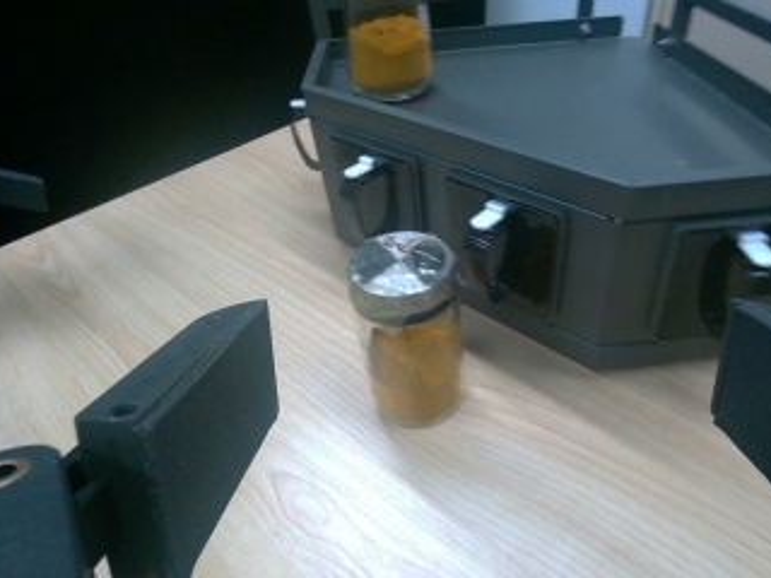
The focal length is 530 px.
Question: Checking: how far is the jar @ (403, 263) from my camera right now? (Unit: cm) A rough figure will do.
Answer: About 31 centimetres.

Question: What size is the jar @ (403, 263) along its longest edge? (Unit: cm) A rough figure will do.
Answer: About 13 centimetres.

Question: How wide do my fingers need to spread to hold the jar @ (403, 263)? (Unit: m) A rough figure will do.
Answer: About 0.06 metres.

